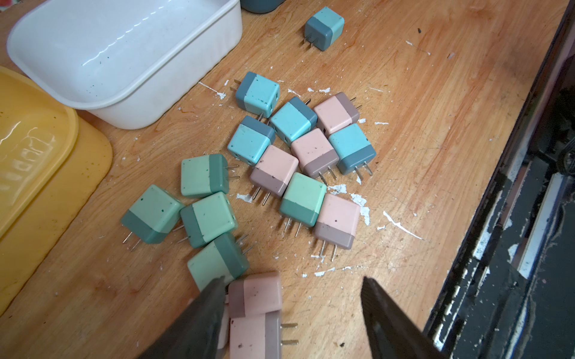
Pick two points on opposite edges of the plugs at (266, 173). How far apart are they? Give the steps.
True span ≈ 4.0 cm
Edges: (255, 167), (287, 185)
Apparent span = √((287 - 255)² + (185 - 167)²) = 37 px
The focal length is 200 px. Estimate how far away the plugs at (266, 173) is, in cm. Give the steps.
Distance from the camera = focal length · true span / apparent span = 200 · 4.0 / 37 = 21.6 cm
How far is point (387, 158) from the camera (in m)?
0.26
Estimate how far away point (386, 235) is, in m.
0.23
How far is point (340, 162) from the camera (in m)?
0.23
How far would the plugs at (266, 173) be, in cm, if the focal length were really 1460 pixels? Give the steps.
Distance from the camera = focal length · true span / apparent span = 1460 · 4.0 / 37 = 157.8 cm
